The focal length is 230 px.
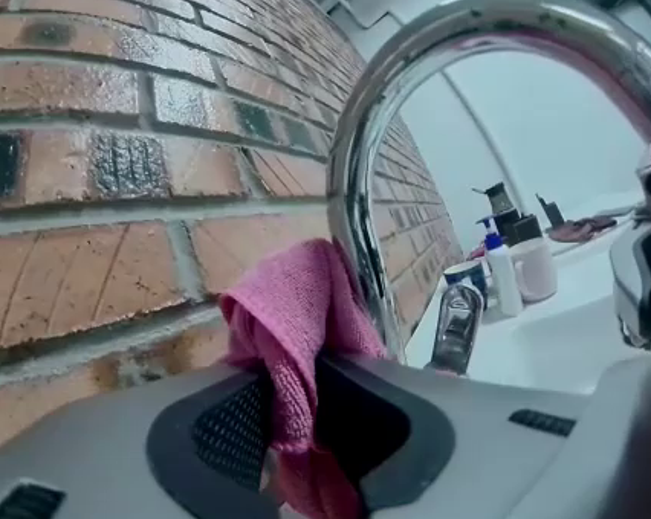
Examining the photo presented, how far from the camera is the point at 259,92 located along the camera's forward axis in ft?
0.69

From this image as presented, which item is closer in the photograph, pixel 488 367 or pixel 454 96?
pixel 488 367

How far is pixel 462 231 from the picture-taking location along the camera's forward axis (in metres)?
1.27

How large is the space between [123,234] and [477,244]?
151.4 cm

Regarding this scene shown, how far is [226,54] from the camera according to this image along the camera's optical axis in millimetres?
185

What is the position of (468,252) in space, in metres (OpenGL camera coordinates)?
(0.837, 0.030, -1.269)

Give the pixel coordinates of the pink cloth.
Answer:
(297, 344)

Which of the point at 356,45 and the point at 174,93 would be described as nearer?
the point at 174,93

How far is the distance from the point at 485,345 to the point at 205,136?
44.2 cm

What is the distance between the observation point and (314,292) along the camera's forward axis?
0.347 ft

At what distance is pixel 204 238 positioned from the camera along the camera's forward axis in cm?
12.6

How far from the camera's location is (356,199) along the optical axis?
10.1cm

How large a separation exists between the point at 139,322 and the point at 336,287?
0.10 m

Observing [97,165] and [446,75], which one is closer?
[97,165]

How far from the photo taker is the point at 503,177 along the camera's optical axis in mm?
1092

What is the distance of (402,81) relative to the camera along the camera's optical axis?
0.241 ft

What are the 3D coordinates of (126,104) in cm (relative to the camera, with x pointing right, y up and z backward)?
(-12.6, 10.0, -9.5)

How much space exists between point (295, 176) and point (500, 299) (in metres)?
0.39
